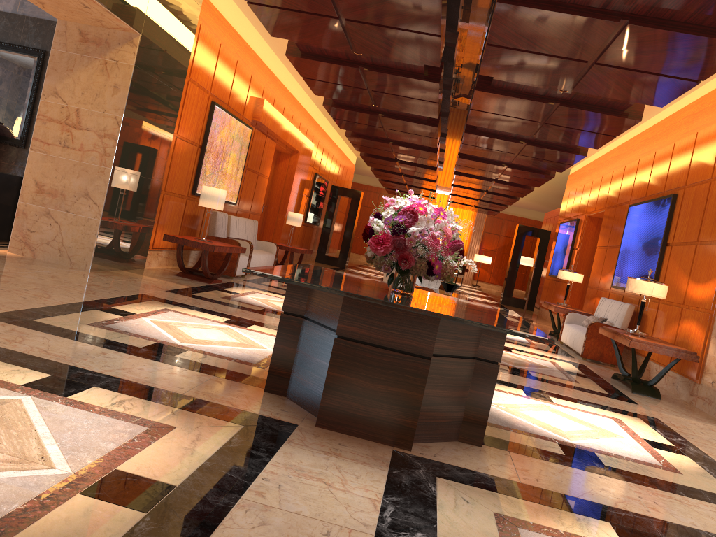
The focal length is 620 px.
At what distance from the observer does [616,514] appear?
9.69ft

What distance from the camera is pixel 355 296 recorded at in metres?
3.11

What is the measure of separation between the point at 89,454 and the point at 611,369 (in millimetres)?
7766

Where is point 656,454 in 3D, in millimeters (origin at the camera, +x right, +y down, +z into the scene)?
(2075, 1464, 4312)

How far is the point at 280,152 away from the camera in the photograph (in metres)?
14.8

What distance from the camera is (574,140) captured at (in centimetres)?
988

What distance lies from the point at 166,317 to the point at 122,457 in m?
3.07

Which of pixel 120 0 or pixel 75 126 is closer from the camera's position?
pixel 120 0

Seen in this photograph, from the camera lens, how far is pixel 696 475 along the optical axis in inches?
157

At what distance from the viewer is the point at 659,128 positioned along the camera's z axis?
33.5 ft

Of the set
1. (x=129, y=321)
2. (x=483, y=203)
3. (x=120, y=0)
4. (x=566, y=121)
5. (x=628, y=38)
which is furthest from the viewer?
(x=483, y=203)

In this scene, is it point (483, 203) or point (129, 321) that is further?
point (483, 203)

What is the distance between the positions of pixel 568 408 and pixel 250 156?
322 inches

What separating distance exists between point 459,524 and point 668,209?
7.62 meters

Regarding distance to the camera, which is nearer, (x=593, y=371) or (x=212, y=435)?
(x=212, y=435)

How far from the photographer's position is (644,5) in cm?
506

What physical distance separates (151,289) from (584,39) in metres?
5.06

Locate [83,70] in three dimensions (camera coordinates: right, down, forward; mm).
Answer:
(-3126, -1968, 7057)

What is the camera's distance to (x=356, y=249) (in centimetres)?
3114

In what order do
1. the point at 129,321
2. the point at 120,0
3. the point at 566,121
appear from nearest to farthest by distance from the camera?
the point at 129,321 < the point at 120,0 < the point at 566,121

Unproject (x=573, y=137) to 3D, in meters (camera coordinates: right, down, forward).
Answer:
(3.35, -1.66, 9.67)

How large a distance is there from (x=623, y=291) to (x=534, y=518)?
27.1 feet

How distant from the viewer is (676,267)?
321 inches
